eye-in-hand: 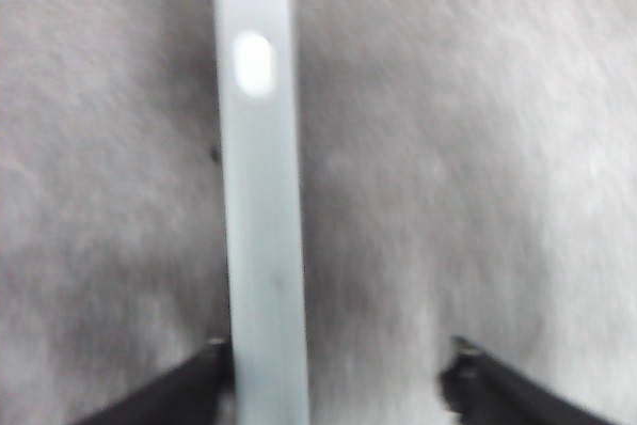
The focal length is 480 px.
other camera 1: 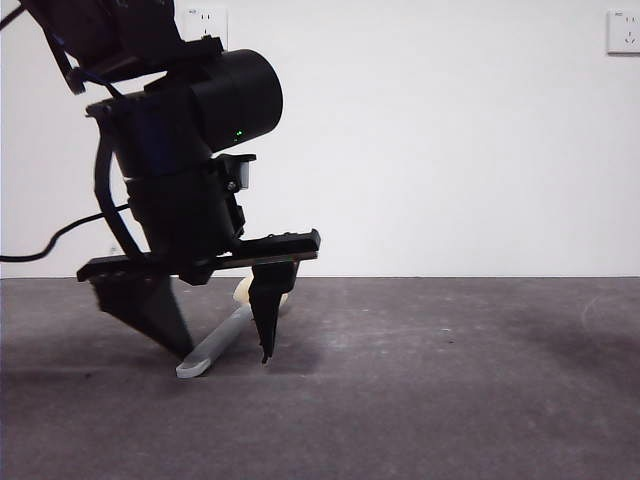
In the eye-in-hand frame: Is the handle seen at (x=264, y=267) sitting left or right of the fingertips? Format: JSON {"value": "left"}
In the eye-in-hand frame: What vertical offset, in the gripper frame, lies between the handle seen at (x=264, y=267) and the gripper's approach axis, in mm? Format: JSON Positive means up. {"up_mm": 27}
